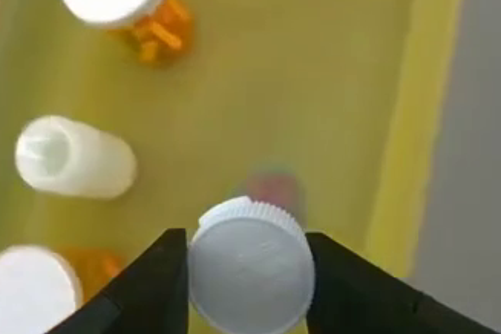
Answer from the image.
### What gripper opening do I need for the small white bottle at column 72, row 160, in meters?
0.036

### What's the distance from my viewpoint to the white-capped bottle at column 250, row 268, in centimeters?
9.6

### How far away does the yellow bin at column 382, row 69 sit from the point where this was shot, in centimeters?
24.6

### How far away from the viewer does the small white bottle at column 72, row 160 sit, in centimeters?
21.5

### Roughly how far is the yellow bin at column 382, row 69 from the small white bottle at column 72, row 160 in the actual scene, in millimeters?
156

